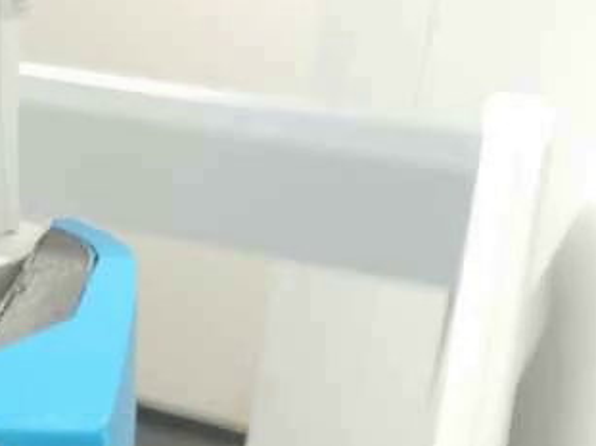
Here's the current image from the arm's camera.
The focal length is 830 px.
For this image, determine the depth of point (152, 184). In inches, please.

roughly 11.1 inches

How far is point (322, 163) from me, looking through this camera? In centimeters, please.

roughly 27.5 centimeters

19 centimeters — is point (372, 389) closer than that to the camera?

nope

